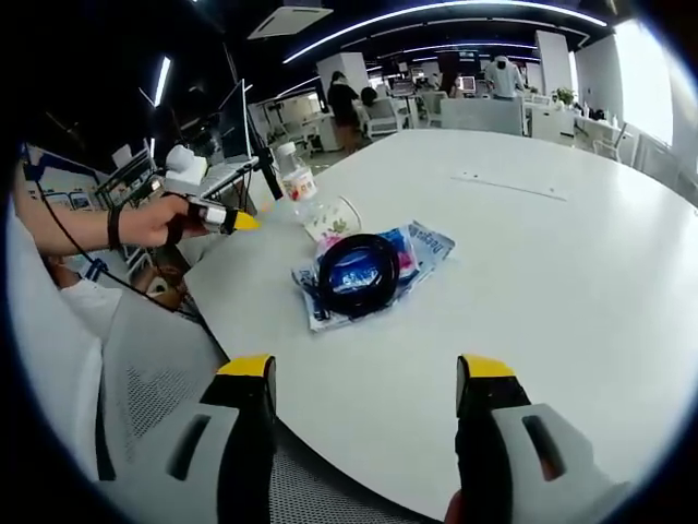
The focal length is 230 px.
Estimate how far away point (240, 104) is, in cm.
47.1
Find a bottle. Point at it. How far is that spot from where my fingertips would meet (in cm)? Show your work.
Where the fingertips would meet: at (378, 349), depth ≈ 12.8 cm
Bottle: at (299, 185), depth ≈ 40.8 cm
Ahead = object depth - fingertip depth = 40.8 - 12.8 = 28.0 cm
Right of the fingertips ≈ -12.5 cm
Down from the fingertips ≈ -18.8 cm
Total distance = √(ahead² + right² + down²) = √(28.0² + (-12.5)² + (-18.8)²) = 36.0 cm
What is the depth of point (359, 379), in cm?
20.9
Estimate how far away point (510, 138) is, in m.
0.72
